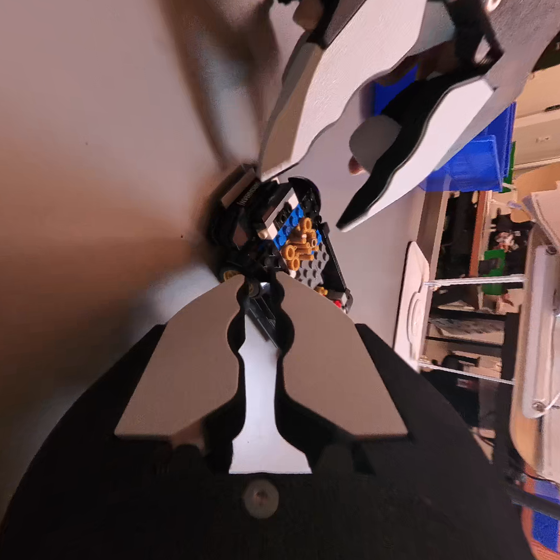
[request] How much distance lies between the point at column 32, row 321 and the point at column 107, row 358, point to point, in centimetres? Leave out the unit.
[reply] 2.9
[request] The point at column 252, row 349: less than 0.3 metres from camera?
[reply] Yes.
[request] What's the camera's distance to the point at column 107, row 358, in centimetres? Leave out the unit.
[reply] 10.9
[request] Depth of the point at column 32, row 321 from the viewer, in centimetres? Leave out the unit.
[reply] 8.9
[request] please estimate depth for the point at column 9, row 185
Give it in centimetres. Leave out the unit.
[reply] 8.5
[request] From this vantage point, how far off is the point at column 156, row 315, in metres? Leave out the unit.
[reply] 0.126
